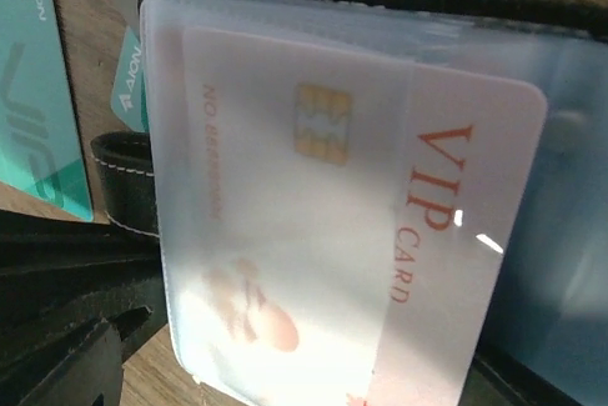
The distance from the camera to the white VIP card @ (366, 247) comes out to 3.0 inches.
Relative to the end effector, the white VIP card @ (366, 247) falls on the right.
In the tool frame, the up-or-down offset from the tool line to the white VIP card @ (366, 247) is 1.1 inches up.
